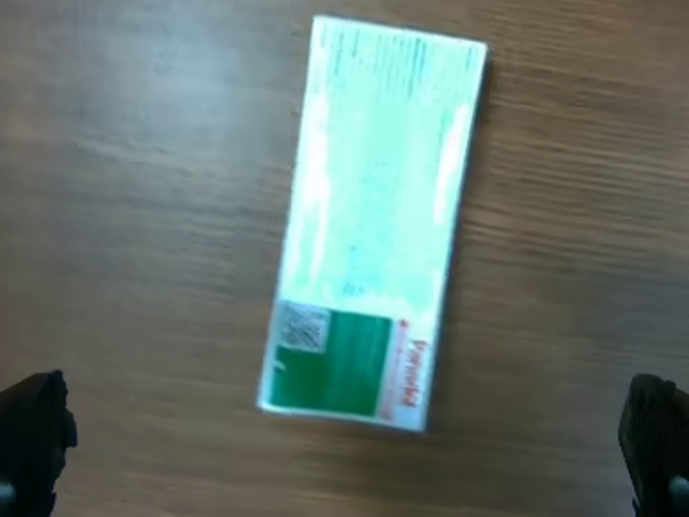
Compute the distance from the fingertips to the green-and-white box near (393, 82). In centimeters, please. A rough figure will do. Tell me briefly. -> Something like 11 cm.
